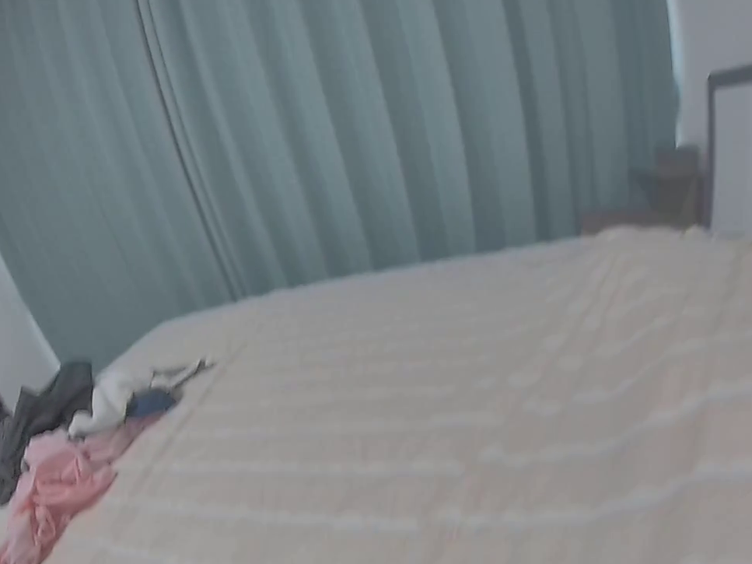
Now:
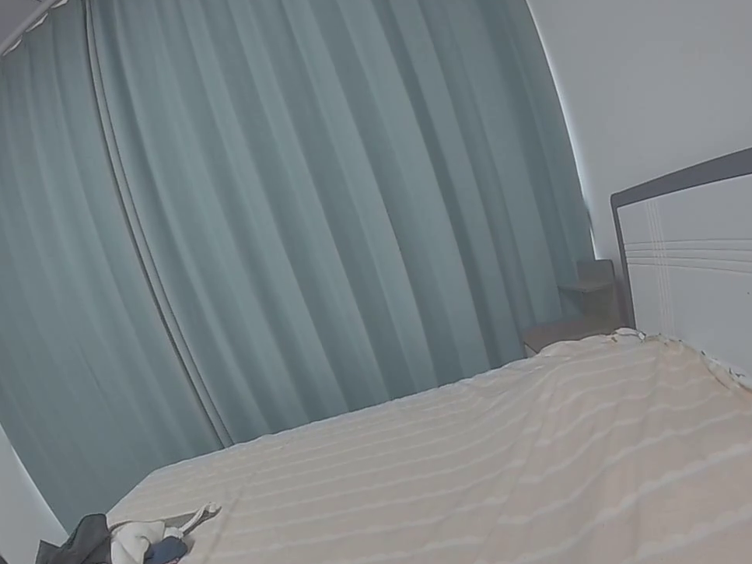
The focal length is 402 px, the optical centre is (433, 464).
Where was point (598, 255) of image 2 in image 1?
[681, 142]
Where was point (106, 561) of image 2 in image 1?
[85, 409]
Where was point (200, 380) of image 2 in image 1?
[216, 229]
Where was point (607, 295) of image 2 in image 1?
[685, 189]
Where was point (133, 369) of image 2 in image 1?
[146, 215]
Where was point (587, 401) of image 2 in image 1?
[651, 284]
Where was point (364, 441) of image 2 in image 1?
[383, 301]
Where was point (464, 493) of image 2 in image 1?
[487, 366]
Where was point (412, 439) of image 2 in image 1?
[437, 303]
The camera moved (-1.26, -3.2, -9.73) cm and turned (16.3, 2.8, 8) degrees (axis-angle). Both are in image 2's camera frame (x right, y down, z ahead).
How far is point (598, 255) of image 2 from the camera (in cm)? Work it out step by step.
In image 1: (681, 142)
Lens distortion: too large to triangulate
Depth by eye ≈ 133.4 cm
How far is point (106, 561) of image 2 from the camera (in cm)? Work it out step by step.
In image 1: (85, 409)
Lens distortion: too large to triangulate
Depth by eye ≈ 65.9 cm
